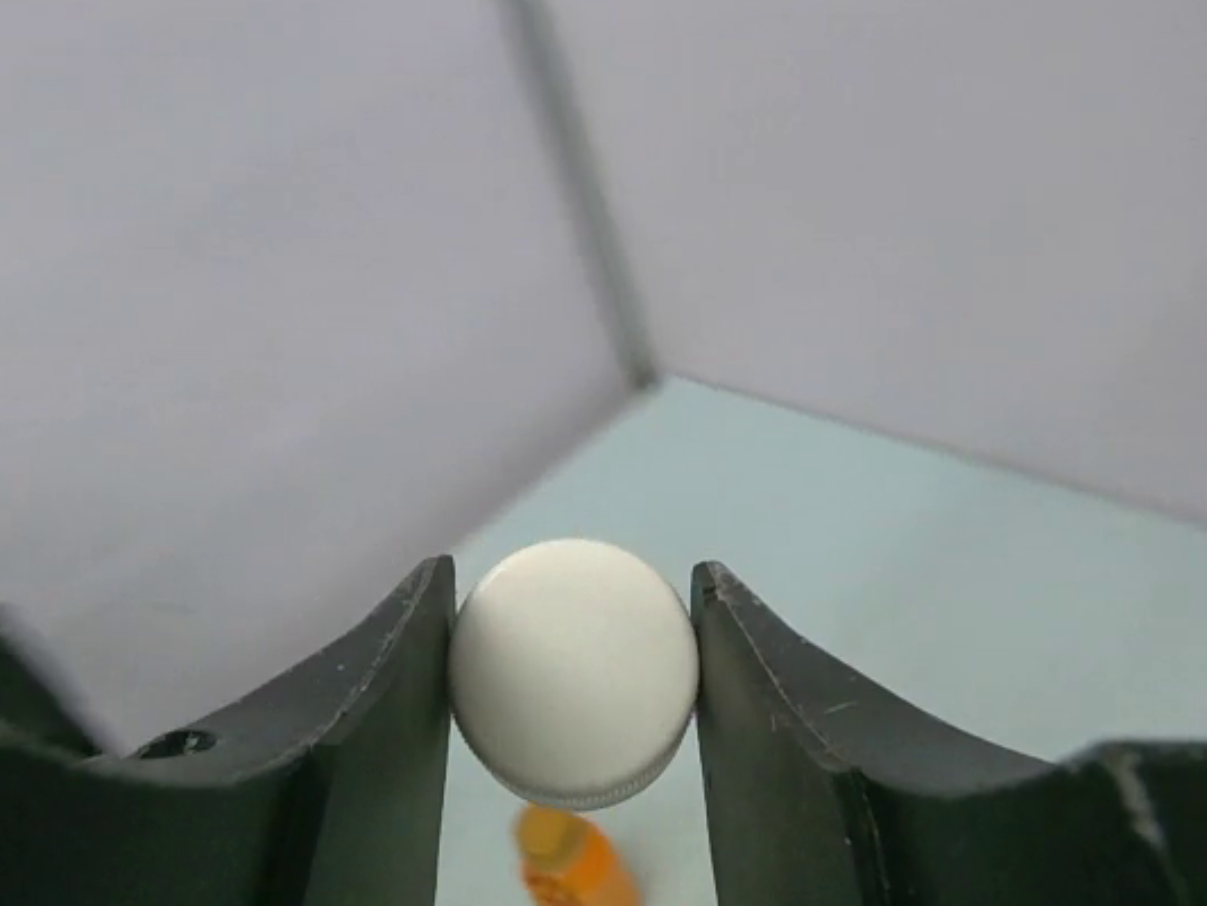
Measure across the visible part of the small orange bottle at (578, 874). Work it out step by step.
Actual size ≈ 5.7 cm
Edges: (535, 900), (615, 853)
Apparent size = √((615 − 535)² + (900 − 853)²) = 93 px
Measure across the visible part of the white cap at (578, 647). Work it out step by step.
Actual size ≈ 4.1 cm
Edges: (540, 803), (605, 543)
Apparent size = √((605 − 540)² + (803 − 543)²) = 268 px
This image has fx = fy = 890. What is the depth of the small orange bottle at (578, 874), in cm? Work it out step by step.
Distance from the camera = focal length × actual size / apparent size = 890 × 5.7 / 93 = 54.5 cm
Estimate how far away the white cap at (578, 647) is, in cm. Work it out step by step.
Distance from the camera = focal length × actual size / apparent size = 890 × 4.1 / 268 = 13.6 cm
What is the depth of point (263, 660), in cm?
93.0
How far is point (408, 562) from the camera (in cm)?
100.9
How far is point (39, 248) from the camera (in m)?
0.696
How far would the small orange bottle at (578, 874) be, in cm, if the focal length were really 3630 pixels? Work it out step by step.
Distance from the camera = focal length × actual size / apparent size = 3630 × 5.7 / 93 = 222.5 cm
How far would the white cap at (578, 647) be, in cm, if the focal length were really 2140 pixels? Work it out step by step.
Distance from the camera = focal length × actual size / apparent size = 2140 × 4.1 / 268 = 32.7 cm
